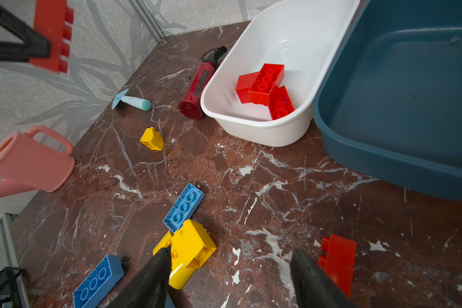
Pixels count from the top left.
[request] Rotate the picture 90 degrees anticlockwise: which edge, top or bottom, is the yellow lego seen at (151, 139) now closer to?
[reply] Bottom.
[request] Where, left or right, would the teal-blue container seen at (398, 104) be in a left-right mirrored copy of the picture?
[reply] Left.
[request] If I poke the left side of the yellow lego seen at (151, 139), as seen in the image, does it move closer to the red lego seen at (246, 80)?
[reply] Yes.
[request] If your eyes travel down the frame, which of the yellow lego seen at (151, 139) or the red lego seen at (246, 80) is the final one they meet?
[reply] The yellow lego.
